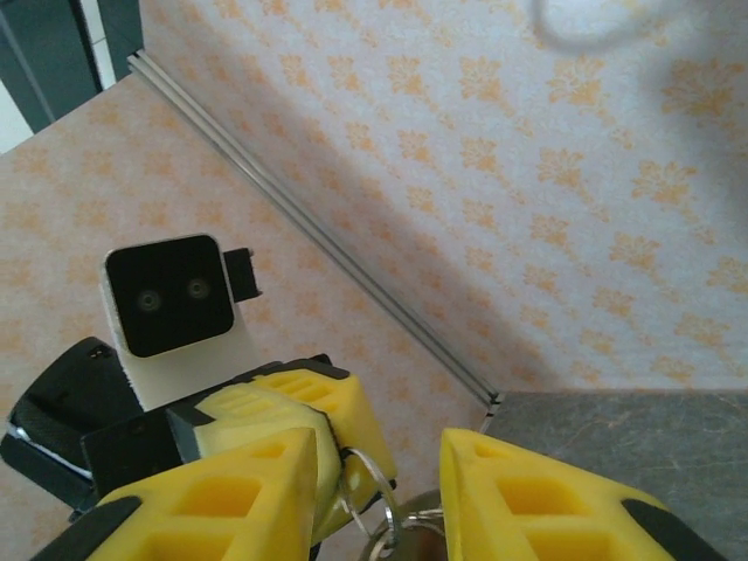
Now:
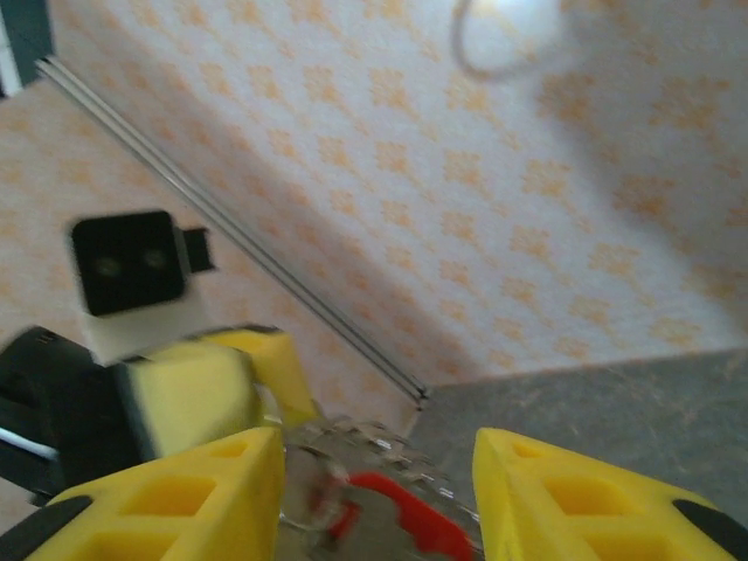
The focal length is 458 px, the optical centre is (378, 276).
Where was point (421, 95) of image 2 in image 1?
[519, 87]
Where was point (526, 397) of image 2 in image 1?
[614, 418]
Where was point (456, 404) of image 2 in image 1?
[531, 415]
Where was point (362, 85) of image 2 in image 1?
[452, 76]
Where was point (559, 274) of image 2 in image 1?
[667, 288]
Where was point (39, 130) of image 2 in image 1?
[128, 123]
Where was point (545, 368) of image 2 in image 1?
[637, 387]
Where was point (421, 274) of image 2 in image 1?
[502, 277]
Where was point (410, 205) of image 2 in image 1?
[496, 205]
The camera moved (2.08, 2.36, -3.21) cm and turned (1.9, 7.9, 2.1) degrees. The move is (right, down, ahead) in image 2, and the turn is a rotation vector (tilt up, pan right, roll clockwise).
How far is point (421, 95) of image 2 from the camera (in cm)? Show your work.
Match in image 1: (519, 87)
Lens distortion: small
Corrected for the turn = (519, 87) rotated by (-1.9, -7.9, -2.1) degrees = (445, 106)
Parallax in x = 445 − 421 = 24 px
Pixels from centre = 445 − 378 = 67 px
Depth = (focal length × move right − pixels from centre × move ahead) / parallax = (458 × 2.08 − 67 × (-3.21)) / 24 = (952.64 − (-215.07)) / 24 = 1167.71 / 24 = 48.7 cm
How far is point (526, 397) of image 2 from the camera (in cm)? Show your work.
Match in image 1: (614, 418)
Lens distortion: small
Corrected for the turn = (614, 418) rotated by (-1.9, -7.9, -2.1) degrees = (546, 419)
Parallax in y = 419 − 397 = 22 px
Pixels from centre = 419 − 276 = 143 px
Depth = (focal length × move down − pixels from centre × move ahead) / parallax = (458 × 2.36 − 143 × (-3.21)) / 22 = (1080.88 − (-459.03)) / 22 = 1539.91 / 22 = 70.0 cm
